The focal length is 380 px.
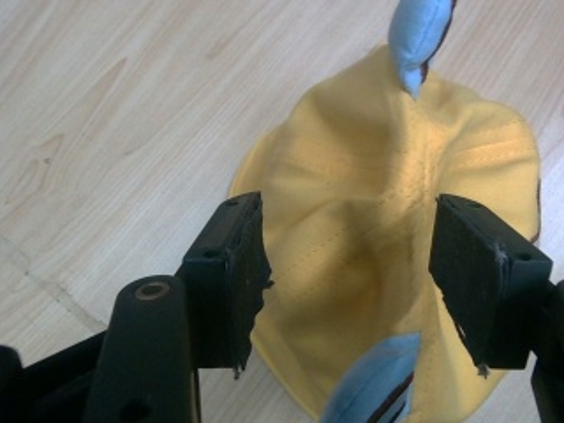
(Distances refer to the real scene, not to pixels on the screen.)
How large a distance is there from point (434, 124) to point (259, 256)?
0.222 feet

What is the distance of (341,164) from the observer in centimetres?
16.0

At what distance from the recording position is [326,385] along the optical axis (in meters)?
0.170

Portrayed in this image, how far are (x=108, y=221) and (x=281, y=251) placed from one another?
167mm

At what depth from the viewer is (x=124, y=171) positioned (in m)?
0.278

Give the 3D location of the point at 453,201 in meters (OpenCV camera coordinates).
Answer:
(0.045, -0.003, 0.097)

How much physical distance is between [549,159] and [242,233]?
0.765 ft

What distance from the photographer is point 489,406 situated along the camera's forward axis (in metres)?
0.213

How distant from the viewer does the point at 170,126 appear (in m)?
0.279

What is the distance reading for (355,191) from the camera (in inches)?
5.81

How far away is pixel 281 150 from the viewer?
0.593 ft

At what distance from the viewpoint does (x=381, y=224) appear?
116mm

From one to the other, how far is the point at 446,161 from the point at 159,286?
10.4 centimetres

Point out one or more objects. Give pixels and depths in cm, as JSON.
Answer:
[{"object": "hat", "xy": [399, 230], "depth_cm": 11.2}]

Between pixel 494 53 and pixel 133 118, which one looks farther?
pixel 133 118

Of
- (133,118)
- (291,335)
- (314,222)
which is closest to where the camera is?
(314,222)

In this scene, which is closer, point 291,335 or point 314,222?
point 314,222

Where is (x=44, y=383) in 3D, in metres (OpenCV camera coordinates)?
(-0.039, 0.028, 0.066)
